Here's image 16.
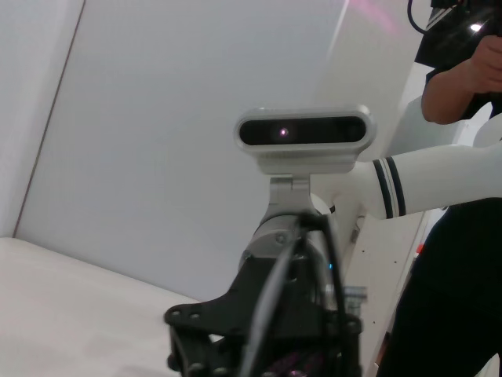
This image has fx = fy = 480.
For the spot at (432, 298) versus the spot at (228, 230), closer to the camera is the spot at (228, 230).
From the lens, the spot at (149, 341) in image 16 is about 0.566 m away.
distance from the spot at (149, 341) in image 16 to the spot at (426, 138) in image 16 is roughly 1.594 m
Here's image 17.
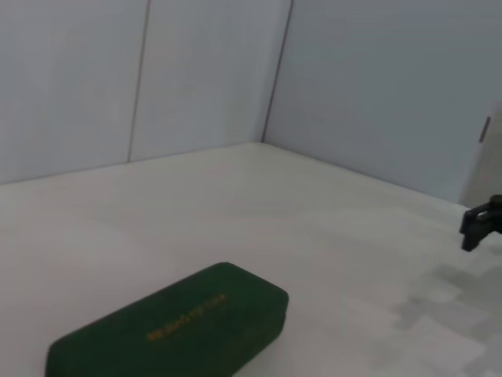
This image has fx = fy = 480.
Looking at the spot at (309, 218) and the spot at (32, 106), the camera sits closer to the spot at (32, 106).
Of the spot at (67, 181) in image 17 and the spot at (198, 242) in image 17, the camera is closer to the spot at (198, 242) in image 17.
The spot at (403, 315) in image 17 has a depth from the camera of 0.421 m.
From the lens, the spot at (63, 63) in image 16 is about 0.772 m away.
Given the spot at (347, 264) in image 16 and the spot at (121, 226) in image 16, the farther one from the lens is the spot at (347, 264) in image 16.
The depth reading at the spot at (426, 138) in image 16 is 1.879 m.
